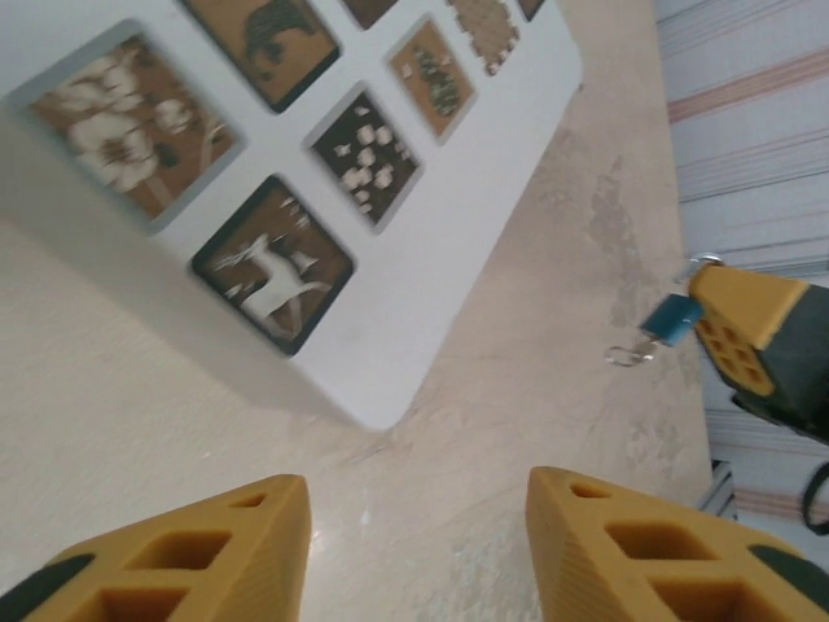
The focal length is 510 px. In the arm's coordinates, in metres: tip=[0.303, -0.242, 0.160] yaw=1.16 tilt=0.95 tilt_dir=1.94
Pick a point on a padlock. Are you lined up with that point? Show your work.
Padlock: at (674, 319)
Spot straight below the gripper: (154, 435)
Gap right in the picture ≈ 0.198 m
Gap up in the picture ≈ 0.052 m
Picture right, in the arm's axes = (cos(yaw), sin(yaw)) = (cos(1.16), sin(1.16)) = (0.399, 0.917)
Picture up, in the arm's axes = (-sin(yaw), cos(yaw)) = (-0.917, 0.399)
Move = gap right × picture right + gap up × picture up = 0.198 × (0.399, 0.917) + 0.052 × (-0.917, 0.399) = (0.031, 0.202) m
New position = tip + move = (0.303, -0.242) + (0.031, 0.202) = (0.334, -0.040) m
Distance to move = √(0.031² + 0.202²) = 0.204 m
Lined up (within 0.02 m)? 0.204 ≥ 0.02, so no
